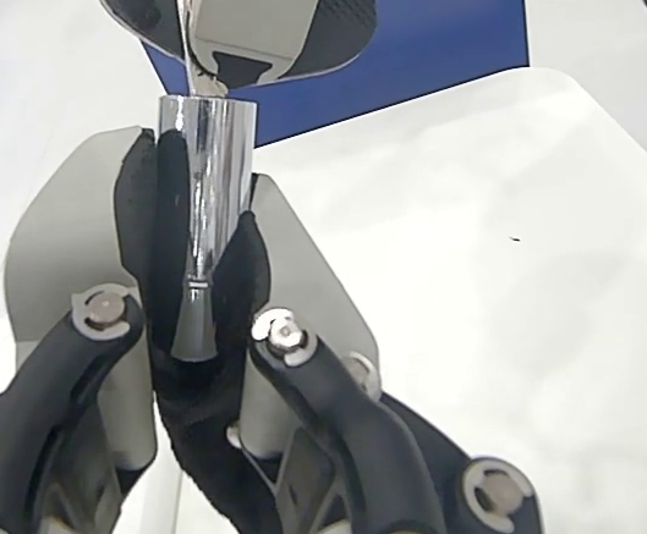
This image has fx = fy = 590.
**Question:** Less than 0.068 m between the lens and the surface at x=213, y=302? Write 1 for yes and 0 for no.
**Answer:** 0

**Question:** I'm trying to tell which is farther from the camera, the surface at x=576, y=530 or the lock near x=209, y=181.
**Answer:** surface at x=576, y=530

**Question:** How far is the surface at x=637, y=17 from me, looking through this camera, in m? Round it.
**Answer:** 1.63

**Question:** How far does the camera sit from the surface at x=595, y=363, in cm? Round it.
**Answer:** 40

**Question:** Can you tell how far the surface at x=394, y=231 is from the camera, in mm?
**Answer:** 512

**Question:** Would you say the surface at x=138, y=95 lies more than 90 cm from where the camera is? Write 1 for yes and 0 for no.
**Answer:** 1

